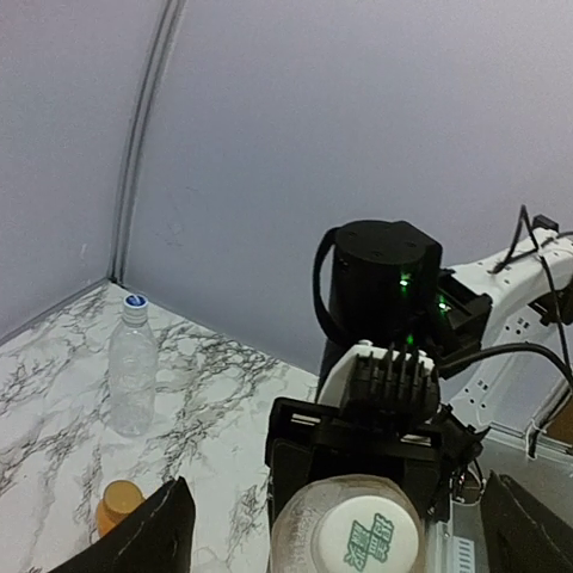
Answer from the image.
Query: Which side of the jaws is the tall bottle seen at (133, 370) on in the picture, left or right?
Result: left
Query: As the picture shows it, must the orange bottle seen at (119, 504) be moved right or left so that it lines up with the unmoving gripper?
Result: right
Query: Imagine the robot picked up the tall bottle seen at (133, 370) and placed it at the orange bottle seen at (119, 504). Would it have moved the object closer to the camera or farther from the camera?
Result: closer
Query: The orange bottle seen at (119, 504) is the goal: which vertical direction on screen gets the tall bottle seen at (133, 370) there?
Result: down
